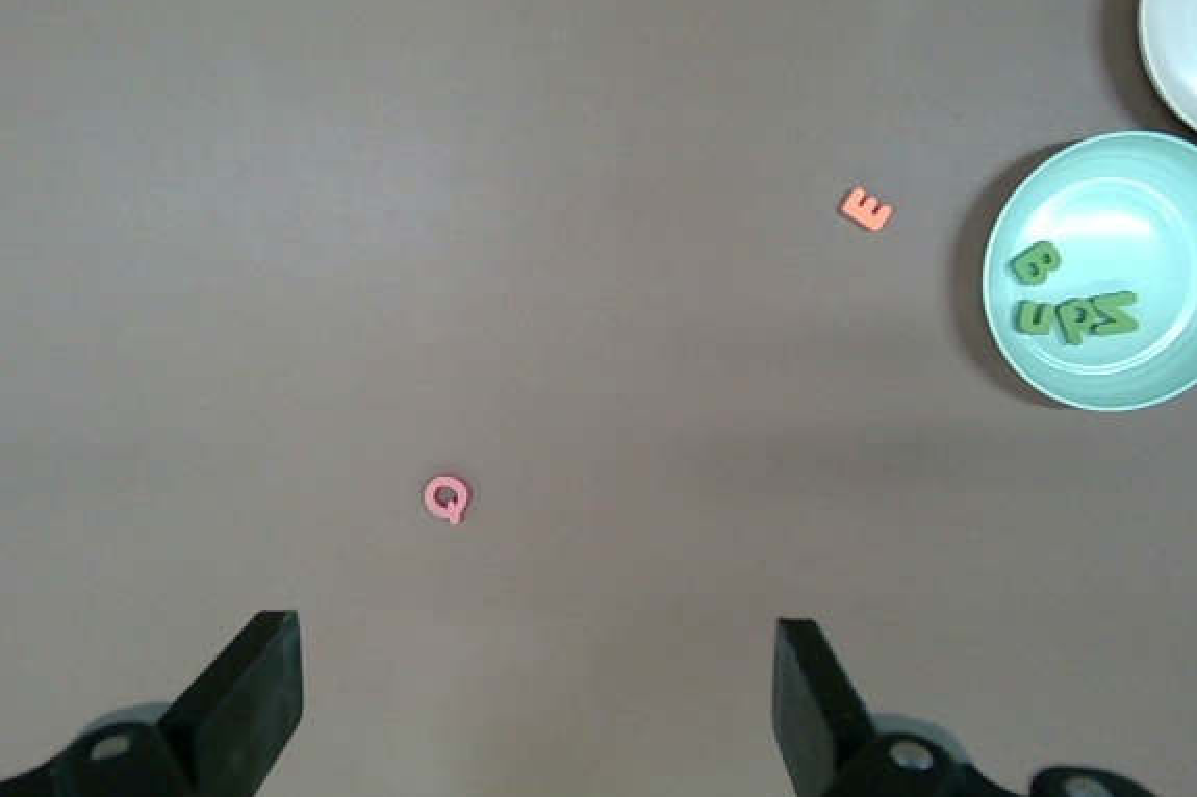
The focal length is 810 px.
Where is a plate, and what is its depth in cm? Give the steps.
Position in the image: (1116, 254)
Opposite edges: (1115, 134), (1115, 408)
Apparent span = 408 - 134 = 274 px
True span ≈ 19.7 cm
Depth = focal length × true span / apparent span = 810 × 19.7 / 274 = 58.2 cm
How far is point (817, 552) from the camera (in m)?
0.626
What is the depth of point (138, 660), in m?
0.642
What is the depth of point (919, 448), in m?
0.615
